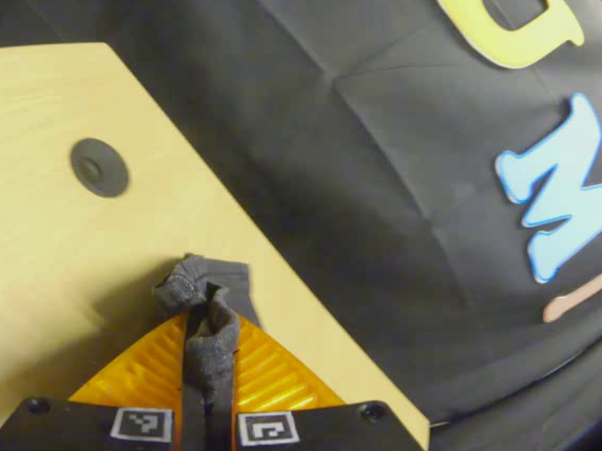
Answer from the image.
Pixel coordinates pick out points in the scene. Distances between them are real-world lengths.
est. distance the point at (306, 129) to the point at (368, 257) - 0.31 meters
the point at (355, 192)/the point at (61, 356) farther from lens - the point at (355, 192)
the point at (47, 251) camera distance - 0.14 meters
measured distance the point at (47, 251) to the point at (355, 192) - 0.53 meters
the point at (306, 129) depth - 0.56 meters
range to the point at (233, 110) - 0.56 meters
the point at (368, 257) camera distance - 0.67 meters
